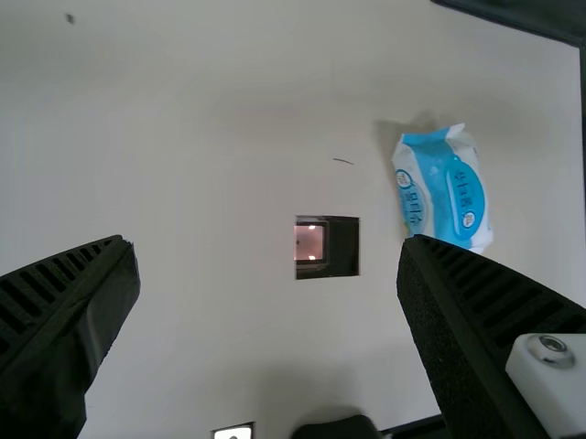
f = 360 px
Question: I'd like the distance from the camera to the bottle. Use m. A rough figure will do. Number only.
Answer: Can't see any bottle

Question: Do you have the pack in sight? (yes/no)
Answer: Yes

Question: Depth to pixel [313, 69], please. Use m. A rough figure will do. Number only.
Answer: 0.35

